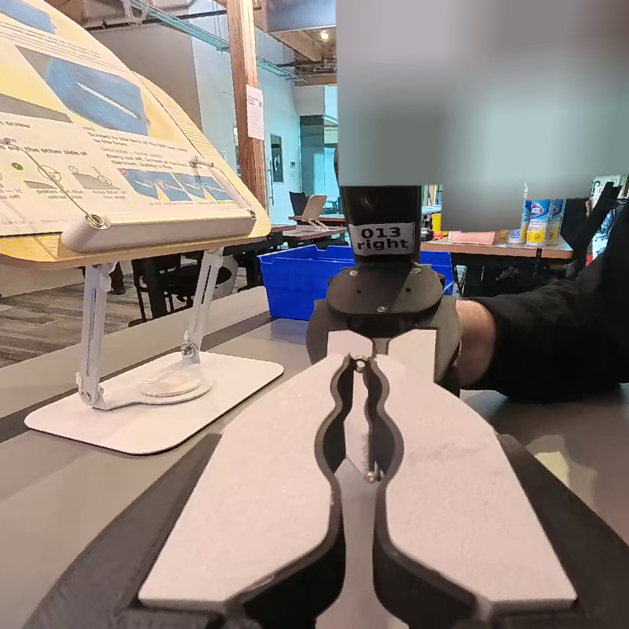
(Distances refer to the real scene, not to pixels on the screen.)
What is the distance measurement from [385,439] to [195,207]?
420 mm

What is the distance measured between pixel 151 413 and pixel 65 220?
180mm

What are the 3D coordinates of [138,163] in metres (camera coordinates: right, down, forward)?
(-0.157, -0.129, 0.458)

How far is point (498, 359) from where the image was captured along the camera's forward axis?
1.319ft

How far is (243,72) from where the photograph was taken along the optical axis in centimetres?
473.9

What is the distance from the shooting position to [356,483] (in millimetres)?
307

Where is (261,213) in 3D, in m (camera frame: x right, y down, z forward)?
(-0.059, -0.111, 0.568)

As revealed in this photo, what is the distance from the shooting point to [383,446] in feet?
0.314

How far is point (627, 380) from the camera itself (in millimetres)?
436

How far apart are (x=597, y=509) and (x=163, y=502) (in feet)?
1.011

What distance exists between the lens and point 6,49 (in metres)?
0.440

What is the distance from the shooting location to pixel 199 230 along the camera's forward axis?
43.6 centimetres

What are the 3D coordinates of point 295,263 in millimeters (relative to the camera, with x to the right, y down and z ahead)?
(-25, -69, 736)

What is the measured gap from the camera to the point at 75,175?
1.280 ft

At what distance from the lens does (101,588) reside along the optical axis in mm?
61
